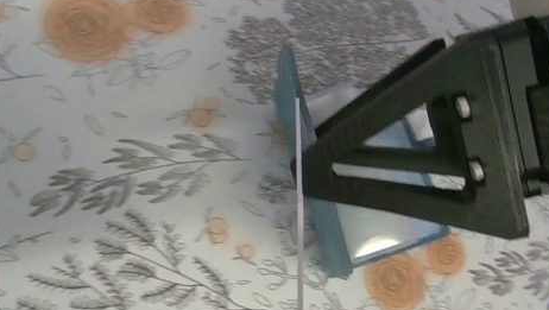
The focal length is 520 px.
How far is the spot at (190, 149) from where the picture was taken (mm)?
276 millimetres.

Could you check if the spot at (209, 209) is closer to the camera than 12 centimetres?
No.

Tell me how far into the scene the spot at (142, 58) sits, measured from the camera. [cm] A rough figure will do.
28 centimetres.

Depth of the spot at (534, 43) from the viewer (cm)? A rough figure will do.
16 centimetres.

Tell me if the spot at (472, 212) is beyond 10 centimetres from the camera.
Yes.

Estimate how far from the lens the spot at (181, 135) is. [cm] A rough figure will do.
28 centimetres.

